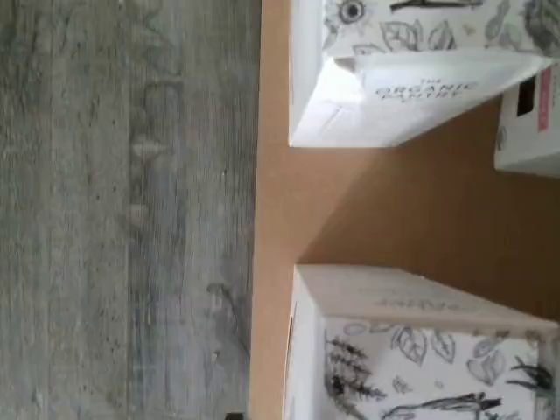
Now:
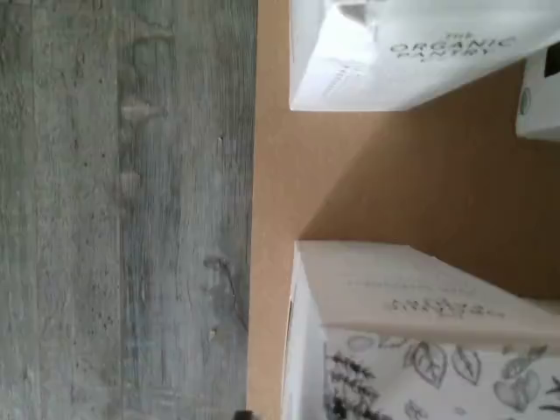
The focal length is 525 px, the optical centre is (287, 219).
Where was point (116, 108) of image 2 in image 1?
[128, 146]
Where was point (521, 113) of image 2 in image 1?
[499, 149]
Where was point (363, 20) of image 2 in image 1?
[353, 69]
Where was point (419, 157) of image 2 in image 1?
[406, 188]
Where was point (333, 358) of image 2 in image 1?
[332, 342]
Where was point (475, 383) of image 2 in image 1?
[451, 361]
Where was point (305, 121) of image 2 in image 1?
[303, 155]
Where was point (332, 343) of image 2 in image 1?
[332, 330]
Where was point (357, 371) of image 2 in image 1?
[352, 352]
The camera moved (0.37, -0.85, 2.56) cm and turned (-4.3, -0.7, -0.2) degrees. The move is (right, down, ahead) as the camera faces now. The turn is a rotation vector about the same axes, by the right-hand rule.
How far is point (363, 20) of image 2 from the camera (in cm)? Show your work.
In image 1: (353, 69)
Lens distortion: small
Without the rotation = (353, 69) rotated by (4.3, 0.7, 0.2) degrees = (362, 25)
Shift in y = 25 − 20 = 5 px, too small to triangulate
Depth by eye ≈ 11.4 cm
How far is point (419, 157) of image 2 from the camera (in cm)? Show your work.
In image 1: (406, 188)
Lens distortion: small
Without the rotation = (406, 188) rotated by (4.3, 0.7, 0.2) degrees = (414, 148)
Shift in y = 148 − 157 = -9 px, too small to triangulate
Depth by eye ≈ 29.6 cm
